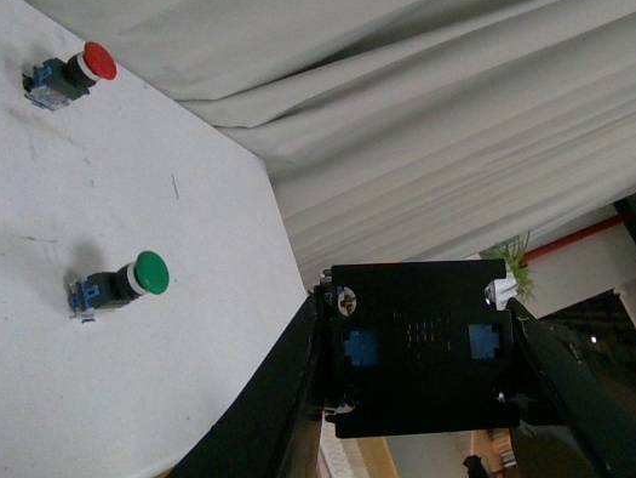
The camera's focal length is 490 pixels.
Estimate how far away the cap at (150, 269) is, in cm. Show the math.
True size ≈ 3.5 cm
Edge pixels: (148, 252), (154, 293)
Size in the image = √((154 − 148)² + (293 − 252)²) = 41 px
Depth = focal length × true size ÷ size in the image = 490 × 3.5 ÷ 41 = 41.8 cm
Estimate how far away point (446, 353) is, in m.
0.085
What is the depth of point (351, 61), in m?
0.730
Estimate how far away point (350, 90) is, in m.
0.827
